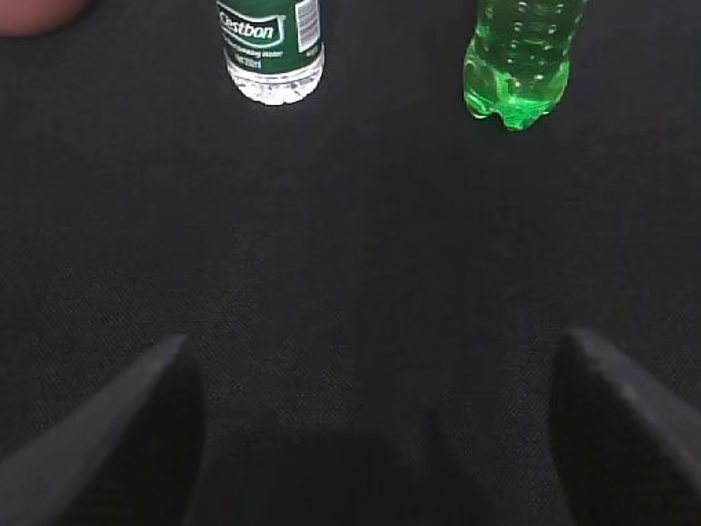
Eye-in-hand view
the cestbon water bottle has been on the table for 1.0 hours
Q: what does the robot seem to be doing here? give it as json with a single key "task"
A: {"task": "reaching toward items on a dark surface, maybe to pick one up"}
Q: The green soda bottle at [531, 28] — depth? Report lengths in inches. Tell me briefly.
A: Close to 10.6 inches.
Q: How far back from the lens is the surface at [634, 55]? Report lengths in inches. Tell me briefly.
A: 14.5 inches or so.
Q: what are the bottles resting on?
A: a black, fabric-like surface
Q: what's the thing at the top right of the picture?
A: it's the lower part of a see-through green plastic bottle.
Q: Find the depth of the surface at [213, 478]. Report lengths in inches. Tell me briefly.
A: Roughly 9.1 inches.
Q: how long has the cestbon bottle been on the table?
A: 1.0 hours
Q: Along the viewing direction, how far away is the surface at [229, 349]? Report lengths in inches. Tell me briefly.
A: 10.2 inches or so.
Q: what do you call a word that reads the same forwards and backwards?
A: it's called a palindrome.
